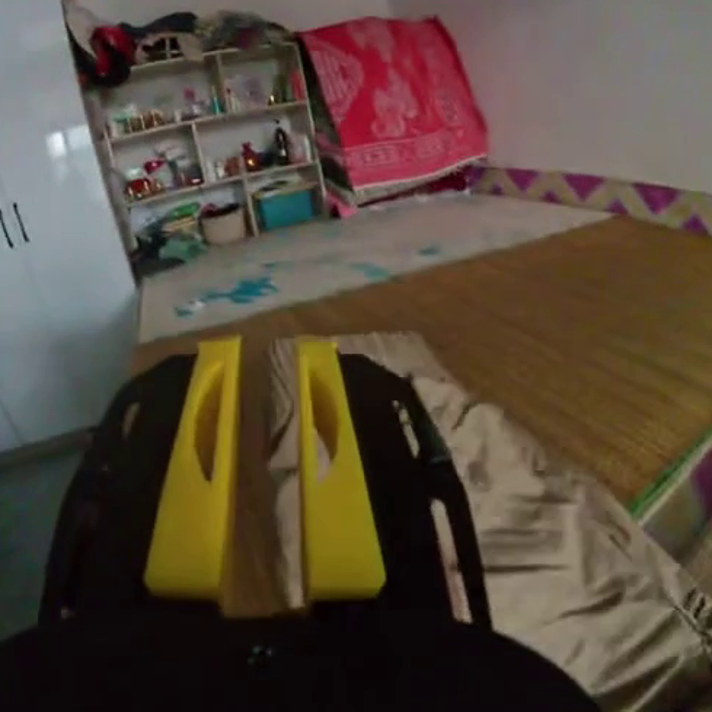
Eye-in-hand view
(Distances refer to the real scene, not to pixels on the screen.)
The distance separating pixel (x=586, y=631) and pixel (x=399, y=201) is roughly 2.22 meters.
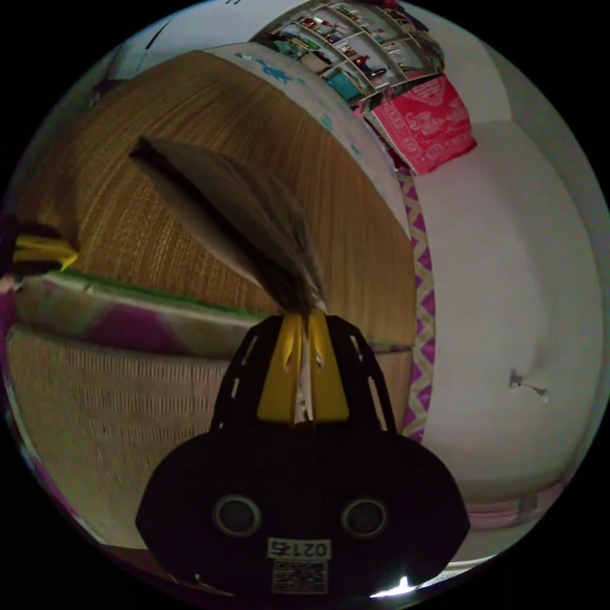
The distance separating pixel (x=420, y=190) and pixel (x=462, y=284) is roughly 1.06 meters.
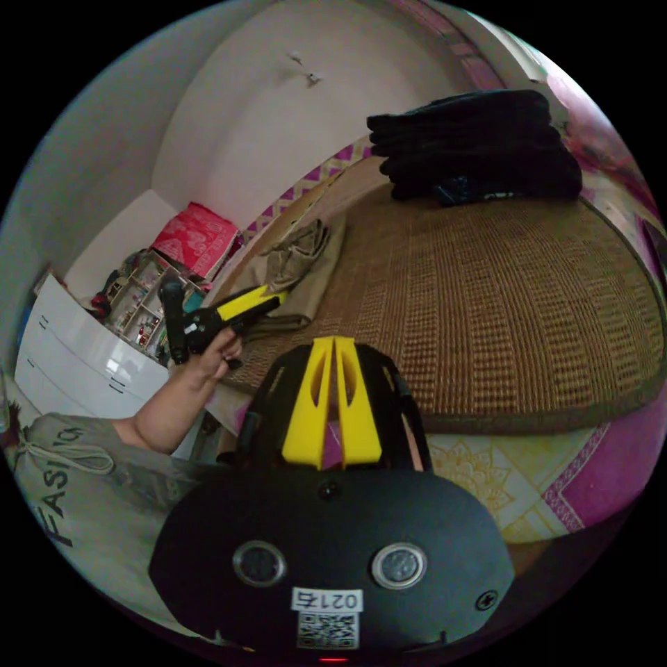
The distance separating pixel (x=389, y=295) and pixel (x=365, y=319) is roughly 0.05 meters.
